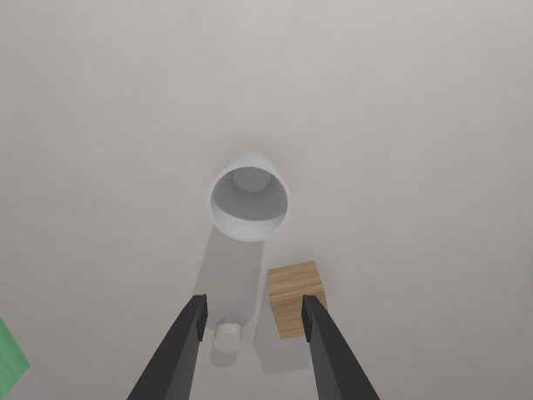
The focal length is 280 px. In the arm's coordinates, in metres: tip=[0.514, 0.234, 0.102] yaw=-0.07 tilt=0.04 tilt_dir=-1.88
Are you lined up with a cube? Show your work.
Cube: at (290, 295)
Where the gripper would land: (257, 181)
Offset right in the image ≈ 0.037 m
Offset up in the image ≈ -0.109 m
Image right, in the arm's axes = (cos(yaw), sin(yaw)) = (cos(-0.07), sin(-0.07)) = (0.998, -0.070)
Image up, in the arm's axes = (-sin(yaw), cos(yaw)) = (0.070, 0.998)
Move = offset right × image right + offset up × image up = 0.037 × (0.998, -0.070) + (-0.109) × (0.070, 0.998) = (0.029, -0.111) m
New position = tip + move = (0.514, 0.234) + (0.029, -0.111) = (0.543, 0.123) m
Distance to move = √(0.029² + (-0.111)²) = 0.115 m
Lined up (within 0.02 m)? 0.115 ≥ 0.02, so no
